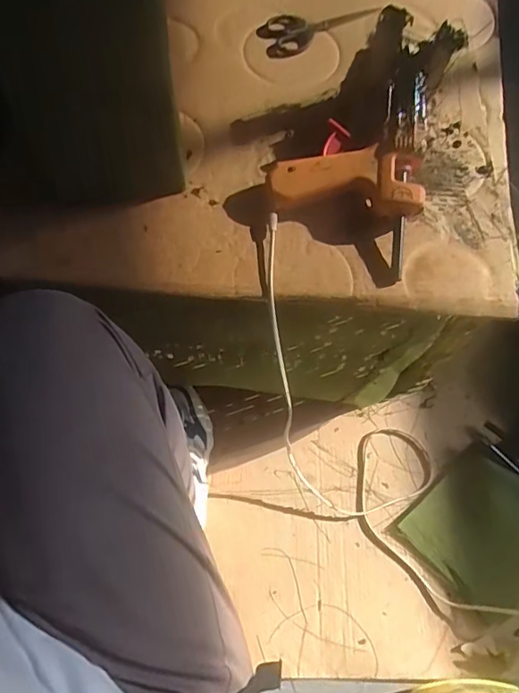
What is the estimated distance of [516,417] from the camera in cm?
81.7

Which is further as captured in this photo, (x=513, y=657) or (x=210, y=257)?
(x=513, y=657)

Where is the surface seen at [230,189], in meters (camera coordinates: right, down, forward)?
(-0.032, -0.175, 0.572)

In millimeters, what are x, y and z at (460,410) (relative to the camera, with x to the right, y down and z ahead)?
(324, 104, 831)

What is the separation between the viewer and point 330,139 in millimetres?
554

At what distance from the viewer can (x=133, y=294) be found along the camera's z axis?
1.761ft

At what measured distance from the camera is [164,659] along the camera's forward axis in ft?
1.12

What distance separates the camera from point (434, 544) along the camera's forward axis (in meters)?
0.75

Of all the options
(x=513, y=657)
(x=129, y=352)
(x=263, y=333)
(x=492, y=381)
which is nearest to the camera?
(x=129, y=352)

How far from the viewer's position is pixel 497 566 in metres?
0.74

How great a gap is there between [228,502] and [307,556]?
0.14 metres

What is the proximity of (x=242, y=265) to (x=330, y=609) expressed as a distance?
0.50 meters

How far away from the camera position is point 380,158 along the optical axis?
1.745 feet

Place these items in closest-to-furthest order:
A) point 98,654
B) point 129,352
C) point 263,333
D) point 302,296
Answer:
point 98,654 < point 129,352 < point 302,296 < point 263,333

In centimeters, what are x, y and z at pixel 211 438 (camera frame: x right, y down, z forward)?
(-7.3, 13.9, 77.7)

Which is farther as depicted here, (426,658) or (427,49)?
(426,658)

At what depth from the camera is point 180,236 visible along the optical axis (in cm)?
54.0

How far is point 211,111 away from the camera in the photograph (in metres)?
0.61

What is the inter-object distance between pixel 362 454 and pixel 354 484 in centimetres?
4.8

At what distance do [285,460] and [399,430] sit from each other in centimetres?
19.0

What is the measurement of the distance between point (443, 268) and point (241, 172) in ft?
0.81

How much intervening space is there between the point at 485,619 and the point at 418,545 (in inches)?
4.81
